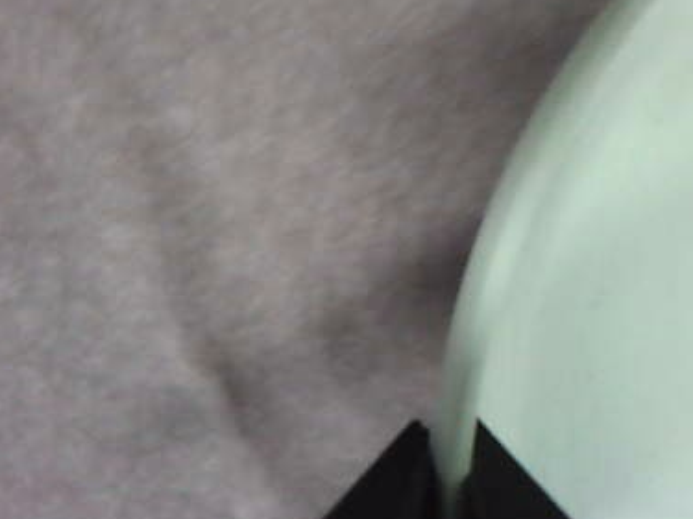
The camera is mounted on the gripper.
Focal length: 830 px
Would you say pixel column 577, row 89 or pixel column 407, row 298 is farther from the camera? Answer: Pixel column 407, row 298.
Would you say pixel column 115, row 355 or pixel column 660, row 139 is farther from the camera? Answer: Pixel column 115, row 355.
the depth at pixel column 305, row 248? A rough figure will do. Answer: 19 cm.
What depth does the camera see pixel column 98, row 242 at? A rough figure will do. Answer: 18 cm.
What depth would a depth sensor at the camera report for pixel column 239, row 133? A rough figure will do. Answer: 18 cm.
